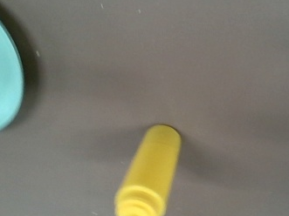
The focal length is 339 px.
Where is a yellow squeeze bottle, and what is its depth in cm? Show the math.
Position in the image: (148, 179)
Endpoints: (121, 185), (168, 200)
Apparent size = sqrt((168 - 121)**2 + (200 - 185)**2) = 49 px
Real size ~ 4.9 cm
Distance from the camera = focal length * real size / apparent size = 339 * 4.9 / 49 = 33.9 cm
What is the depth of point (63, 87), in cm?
43.4
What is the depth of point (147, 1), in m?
0.367
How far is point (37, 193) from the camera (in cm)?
52.7
